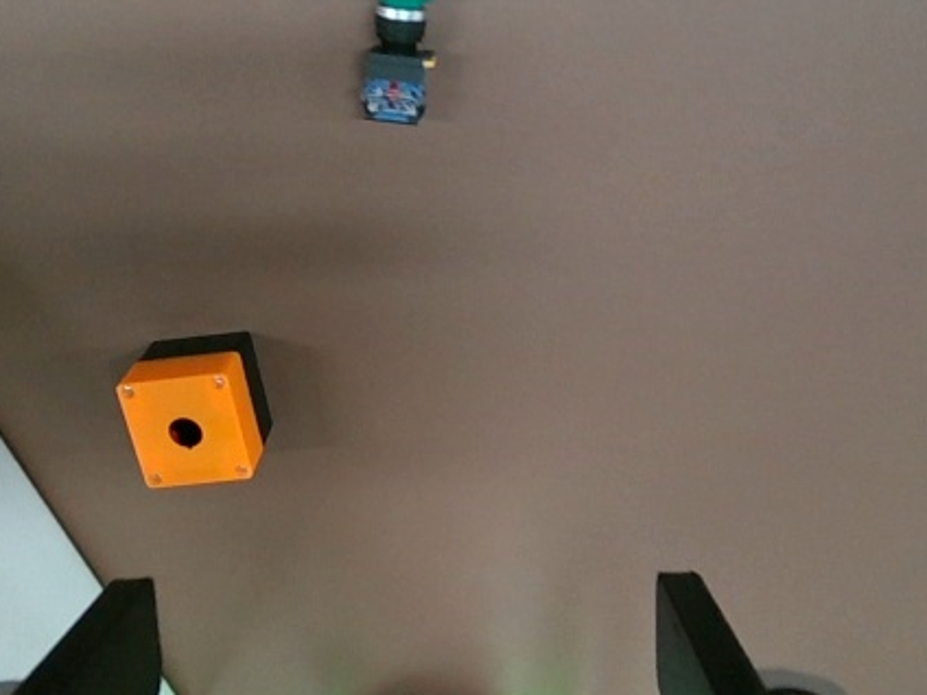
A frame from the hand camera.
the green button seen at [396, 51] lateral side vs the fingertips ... Left
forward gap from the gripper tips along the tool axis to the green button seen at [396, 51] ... 14 in
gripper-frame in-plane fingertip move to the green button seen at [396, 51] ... 1 in left; 6 in up
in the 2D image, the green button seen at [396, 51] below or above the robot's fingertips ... Above
